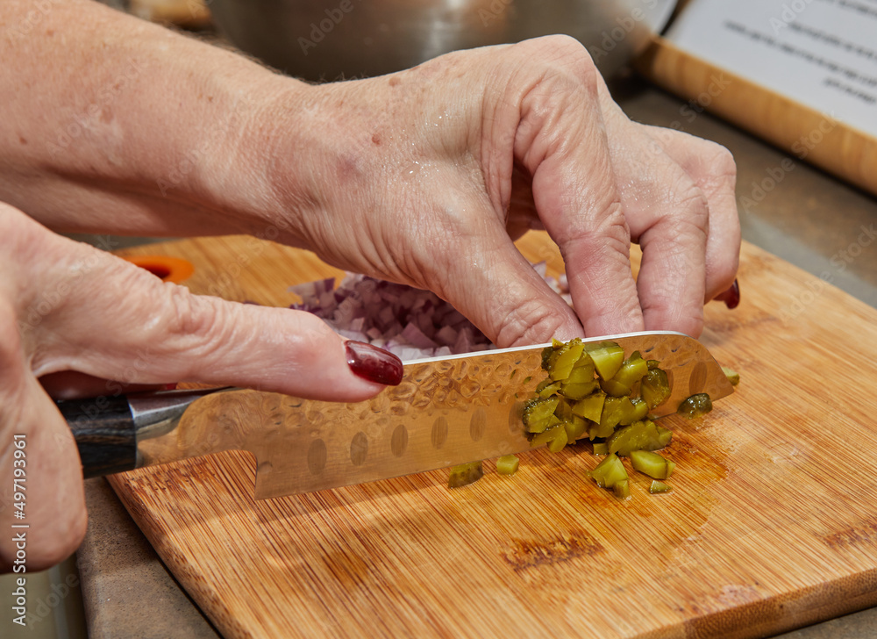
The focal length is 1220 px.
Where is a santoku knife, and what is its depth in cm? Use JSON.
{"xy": [358, 432], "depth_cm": 38.5}
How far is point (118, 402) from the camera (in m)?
0.347
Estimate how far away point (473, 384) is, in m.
0.394
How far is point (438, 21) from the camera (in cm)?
57.0
